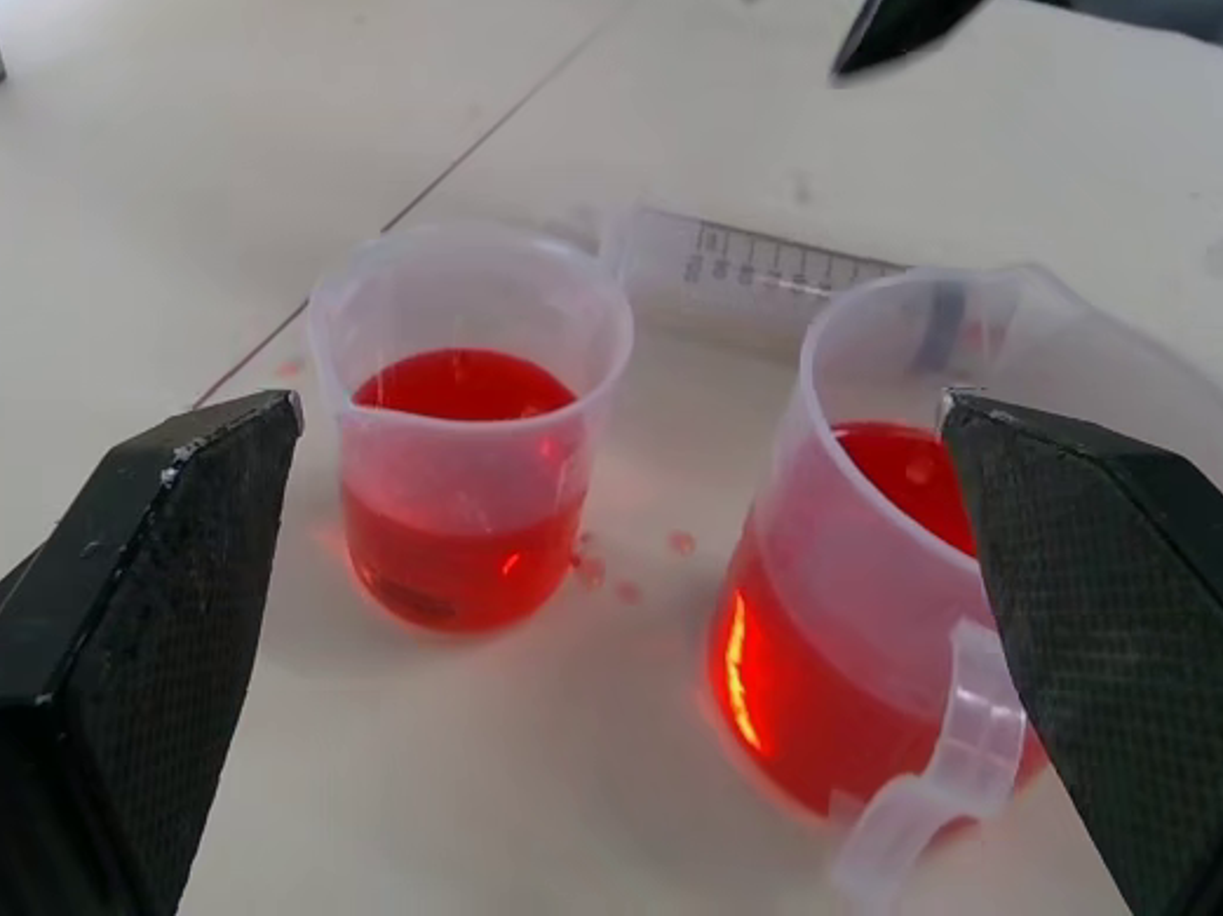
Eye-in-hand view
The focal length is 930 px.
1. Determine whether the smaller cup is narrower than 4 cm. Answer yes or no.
no
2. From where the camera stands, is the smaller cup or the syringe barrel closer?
the smaller cup
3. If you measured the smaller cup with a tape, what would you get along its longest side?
10.5 cm
